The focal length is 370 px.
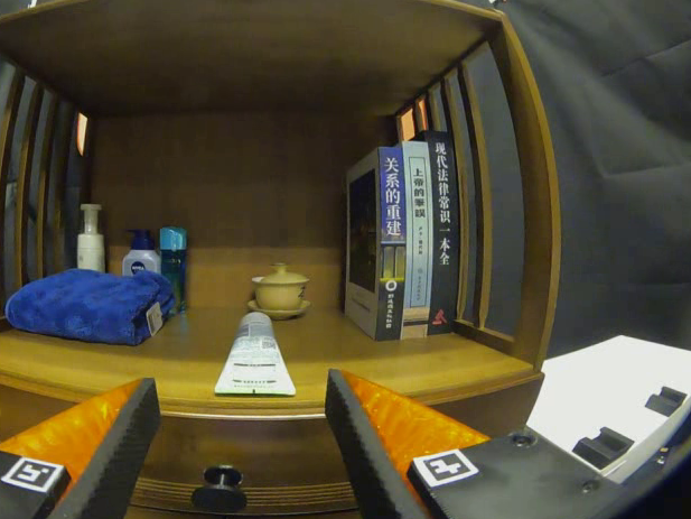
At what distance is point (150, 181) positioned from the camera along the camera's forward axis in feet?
1.957

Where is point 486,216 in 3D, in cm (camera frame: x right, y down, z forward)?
(17.0, -5.3, 41.3)

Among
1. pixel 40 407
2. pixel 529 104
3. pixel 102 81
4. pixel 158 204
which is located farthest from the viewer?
pixel 158 204

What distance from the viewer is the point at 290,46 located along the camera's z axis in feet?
1.319

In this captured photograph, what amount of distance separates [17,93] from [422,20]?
0.549 metres

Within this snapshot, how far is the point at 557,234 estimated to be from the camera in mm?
305

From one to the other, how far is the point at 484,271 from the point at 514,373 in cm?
15.2

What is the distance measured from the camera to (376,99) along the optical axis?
0.593m

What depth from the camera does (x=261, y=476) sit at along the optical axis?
0.224 metres

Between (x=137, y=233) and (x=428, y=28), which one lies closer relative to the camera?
(x=428, y=28)

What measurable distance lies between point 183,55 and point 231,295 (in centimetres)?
47.5

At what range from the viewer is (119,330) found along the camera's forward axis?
32.3 centimetres

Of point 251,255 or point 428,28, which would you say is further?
point 251,255

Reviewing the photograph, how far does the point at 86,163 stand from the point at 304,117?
435 millimetres

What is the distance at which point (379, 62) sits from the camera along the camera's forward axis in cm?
45.7

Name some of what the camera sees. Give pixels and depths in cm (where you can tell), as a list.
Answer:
- bench [414, 364]: 34.6 cm
- small lidded teacup [280, 288]: 53.6 cm
- drawer [234, 450]: 21.9 cm
- folded blue towel [91, 305]: 31.5 cm
- white tube [253, 357]

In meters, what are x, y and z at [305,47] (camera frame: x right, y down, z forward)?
(-0.034, -0.316, 0.407)

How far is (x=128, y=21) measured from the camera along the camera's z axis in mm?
279
